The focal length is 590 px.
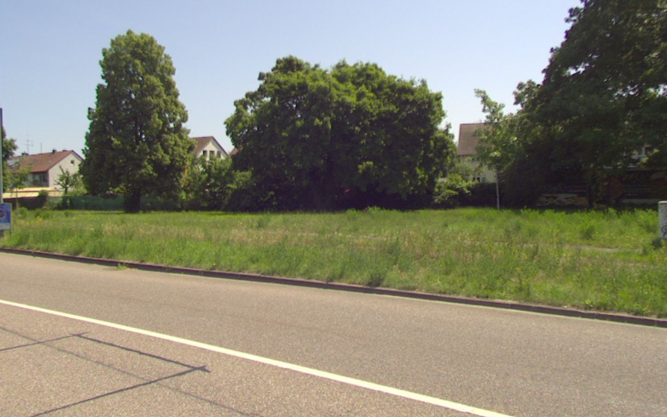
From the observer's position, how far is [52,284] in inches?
423

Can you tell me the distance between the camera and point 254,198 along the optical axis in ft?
163

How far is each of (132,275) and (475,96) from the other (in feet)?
87.4

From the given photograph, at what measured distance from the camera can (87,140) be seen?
46.4 meters

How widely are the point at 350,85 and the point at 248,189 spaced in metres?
16.0

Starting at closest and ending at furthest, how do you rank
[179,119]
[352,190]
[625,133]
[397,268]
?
[397,268], [625,133], [352,190], [179,119]

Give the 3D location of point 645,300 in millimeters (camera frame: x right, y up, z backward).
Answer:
(3853, -1103, -7756)

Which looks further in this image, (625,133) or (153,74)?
(153,74)

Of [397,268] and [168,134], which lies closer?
[397,268]

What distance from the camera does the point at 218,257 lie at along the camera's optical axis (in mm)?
11791

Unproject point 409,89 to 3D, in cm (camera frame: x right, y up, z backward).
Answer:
(473, 739, -3777)

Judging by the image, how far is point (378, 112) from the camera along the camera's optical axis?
3724 cm

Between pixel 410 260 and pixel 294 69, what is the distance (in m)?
32.4

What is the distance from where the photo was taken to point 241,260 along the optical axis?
12.2 metres

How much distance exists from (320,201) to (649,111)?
69.6ft

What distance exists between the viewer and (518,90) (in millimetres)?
34860

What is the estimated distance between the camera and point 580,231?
55.0 ft

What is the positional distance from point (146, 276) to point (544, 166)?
117 feet

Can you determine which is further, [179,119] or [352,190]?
[179,119]

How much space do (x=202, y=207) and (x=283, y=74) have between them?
54.3ft

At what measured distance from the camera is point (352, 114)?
3613cm

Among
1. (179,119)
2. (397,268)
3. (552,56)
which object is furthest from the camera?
(179,119)

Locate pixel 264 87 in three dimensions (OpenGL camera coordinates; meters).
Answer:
(-5.43, 9.22, -45.53)
